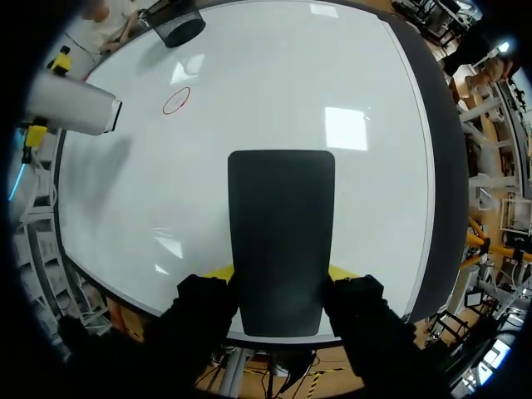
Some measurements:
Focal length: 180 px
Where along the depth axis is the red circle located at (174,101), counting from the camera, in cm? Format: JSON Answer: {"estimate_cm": 17.5}
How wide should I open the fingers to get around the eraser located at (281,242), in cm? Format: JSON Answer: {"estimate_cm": 5.0}
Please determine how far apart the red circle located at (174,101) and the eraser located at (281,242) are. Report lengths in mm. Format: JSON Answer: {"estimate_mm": 222}
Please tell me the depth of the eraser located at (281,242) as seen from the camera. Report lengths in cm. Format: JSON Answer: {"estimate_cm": 8.3}
